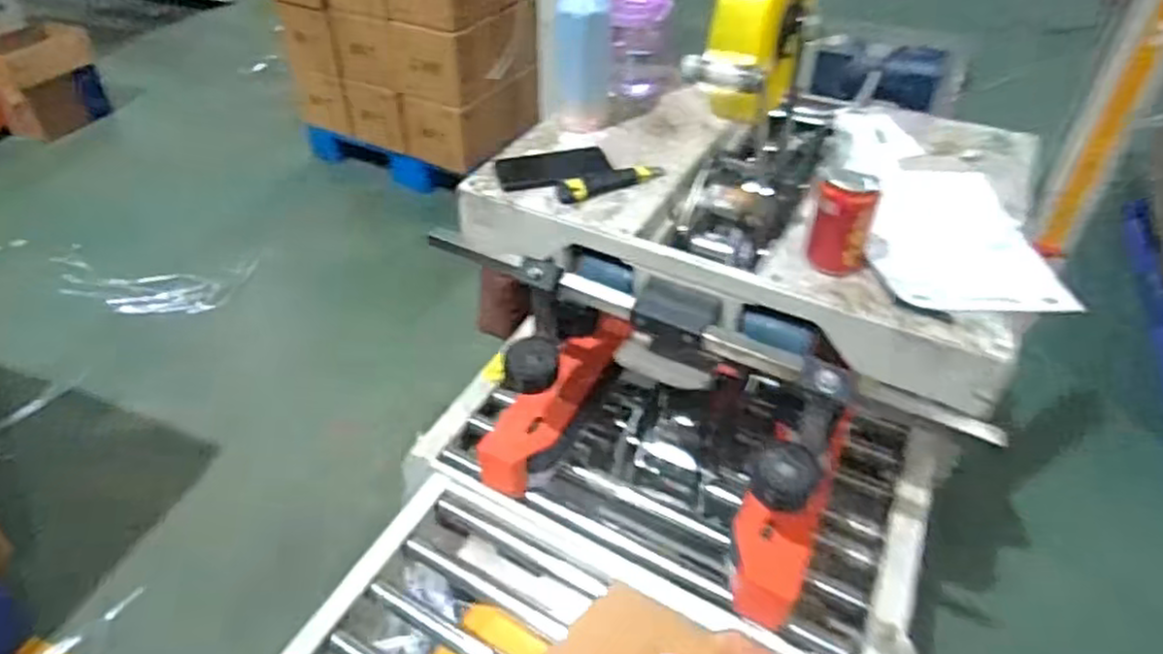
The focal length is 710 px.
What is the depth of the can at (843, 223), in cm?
79.9
